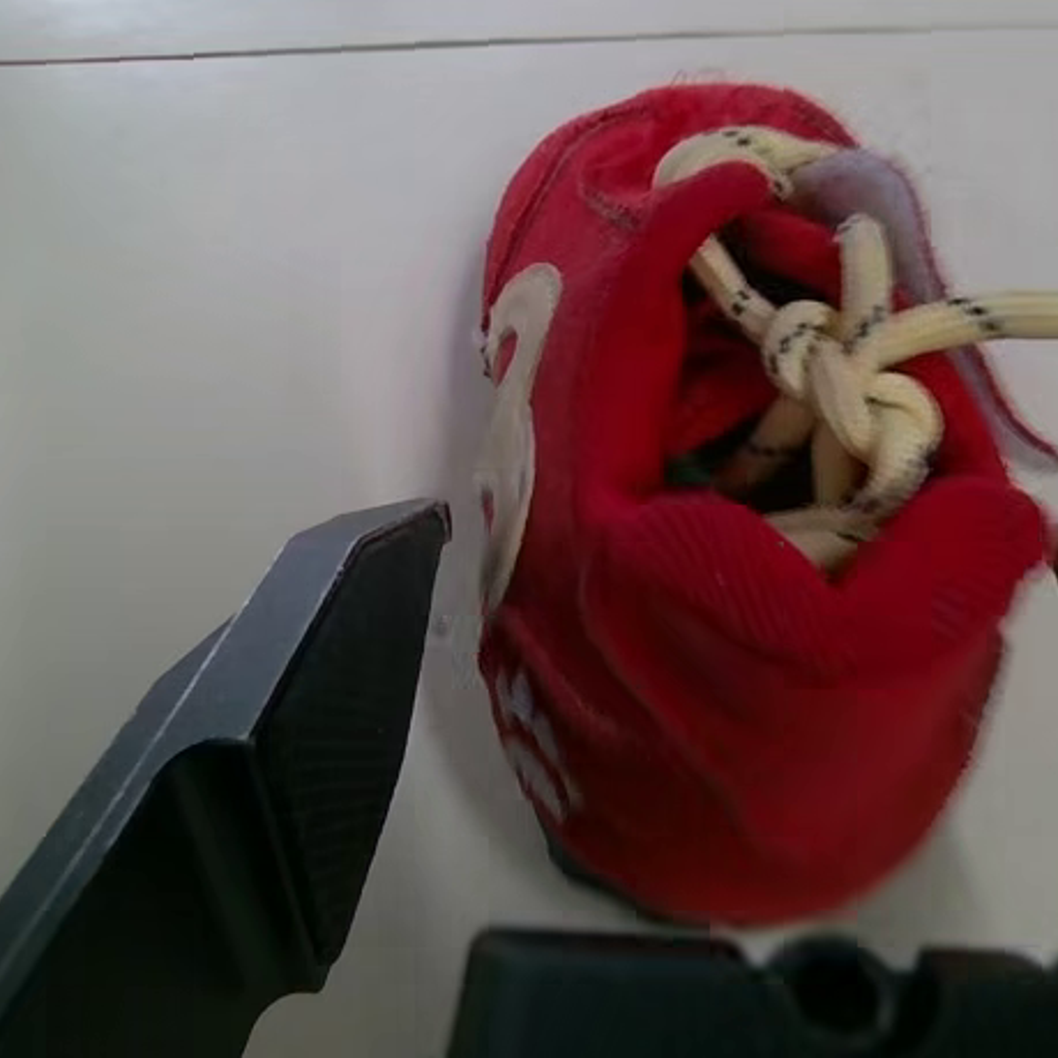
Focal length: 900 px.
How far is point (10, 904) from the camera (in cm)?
5.2
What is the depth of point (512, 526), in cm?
9.3
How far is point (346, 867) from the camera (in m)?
0.072
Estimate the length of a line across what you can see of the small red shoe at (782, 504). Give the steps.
Actual size ≈ 5.6 cm
Opposite edges: (485, 504), (1033, 504)
Size in the image = 1033 - 485 = 548 px
